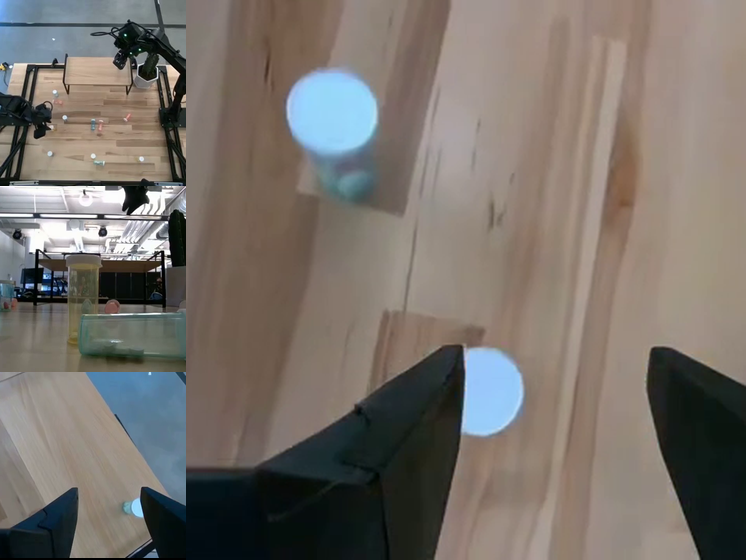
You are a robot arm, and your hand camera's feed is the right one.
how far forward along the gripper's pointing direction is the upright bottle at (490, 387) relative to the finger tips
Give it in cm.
4.3 cm
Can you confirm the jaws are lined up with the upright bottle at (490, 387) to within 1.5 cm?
no
